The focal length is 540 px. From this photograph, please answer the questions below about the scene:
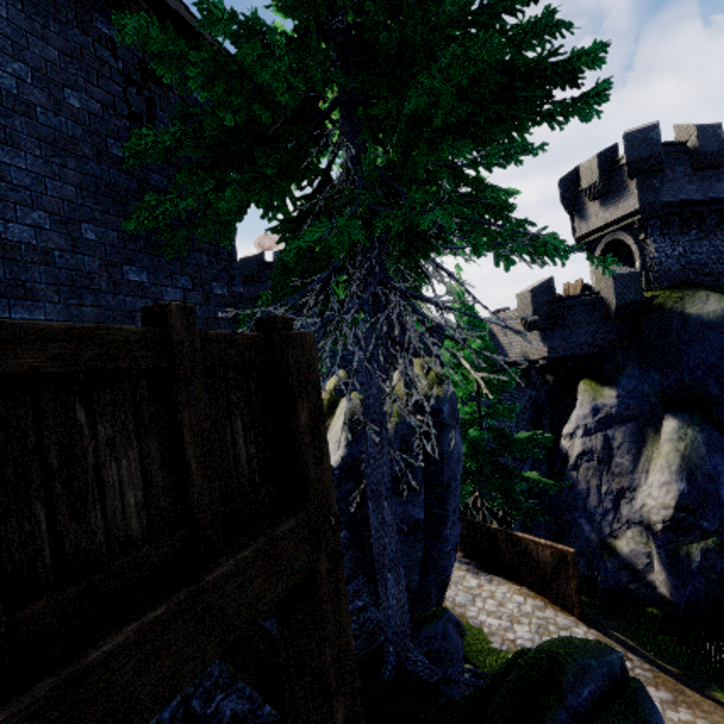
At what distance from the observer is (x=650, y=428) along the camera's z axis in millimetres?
19302

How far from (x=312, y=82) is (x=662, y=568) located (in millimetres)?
18153

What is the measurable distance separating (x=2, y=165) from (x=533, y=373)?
24.0 meters

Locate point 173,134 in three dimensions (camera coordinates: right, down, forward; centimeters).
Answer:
(-205, -249, 612)

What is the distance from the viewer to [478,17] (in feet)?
15.7

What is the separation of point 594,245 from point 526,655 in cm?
2613

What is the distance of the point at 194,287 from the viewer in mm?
7888

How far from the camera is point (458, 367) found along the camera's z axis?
21.2 metres

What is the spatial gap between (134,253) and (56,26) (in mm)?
2503

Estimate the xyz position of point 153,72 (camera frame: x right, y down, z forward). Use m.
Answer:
(-2.83, -3.97, 7.67)

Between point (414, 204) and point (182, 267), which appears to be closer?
point (414, 204)

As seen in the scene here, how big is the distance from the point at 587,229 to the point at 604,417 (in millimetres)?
10779

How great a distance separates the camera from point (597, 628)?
1457cm

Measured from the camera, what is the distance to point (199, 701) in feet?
19.0

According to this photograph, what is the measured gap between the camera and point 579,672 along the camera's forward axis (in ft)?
14.0

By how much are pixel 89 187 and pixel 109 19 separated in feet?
7.84

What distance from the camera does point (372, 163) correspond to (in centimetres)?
573

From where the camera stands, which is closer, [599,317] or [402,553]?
[402,553]

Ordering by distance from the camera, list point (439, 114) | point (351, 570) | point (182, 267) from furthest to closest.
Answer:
point (351, 570), point (182, 267), point (439, 114)

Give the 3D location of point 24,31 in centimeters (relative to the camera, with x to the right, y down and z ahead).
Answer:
(-343, -337, 579)

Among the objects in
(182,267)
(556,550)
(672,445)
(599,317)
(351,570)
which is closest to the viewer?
(182,267)

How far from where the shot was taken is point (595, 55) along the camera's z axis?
15.5 feet

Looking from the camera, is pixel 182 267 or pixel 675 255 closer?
pixel 182 267
